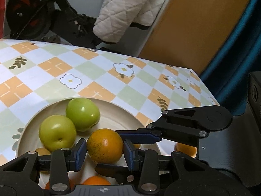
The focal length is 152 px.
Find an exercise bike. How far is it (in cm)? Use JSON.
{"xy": [30, 9], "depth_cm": 88.3}
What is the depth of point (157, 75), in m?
0.44
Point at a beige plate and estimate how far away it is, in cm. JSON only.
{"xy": [26, 135], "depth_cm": 16.2}
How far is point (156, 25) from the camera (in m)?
0.59
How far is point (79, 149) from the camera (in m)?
0.12
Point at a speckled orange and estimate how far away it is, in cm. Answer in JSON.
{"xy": [104, 146], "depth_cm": 15.2}
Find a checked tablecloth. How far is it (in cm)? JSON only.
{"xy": [6, 90], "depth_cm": 21.7}
